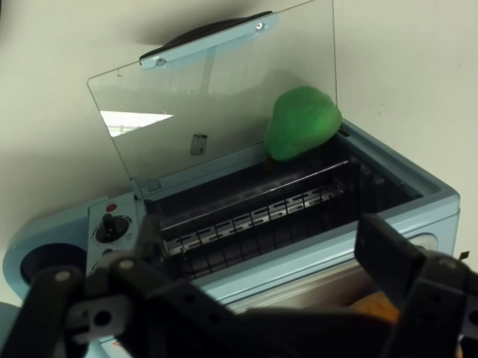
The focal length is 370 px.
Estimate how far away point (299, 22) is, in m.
0.399
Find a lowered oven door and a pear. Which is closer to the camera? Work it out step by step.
Lowered oven door: pixel (224, 107), depth ≈ 43.6 cm
Pear: pixel (303, 125), depth ≈ 35.0 cm
Depths: 35.0 < 43.6
Closer: pear
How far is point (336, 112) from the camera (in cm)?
34.5
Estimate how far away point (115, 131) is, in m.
0.426
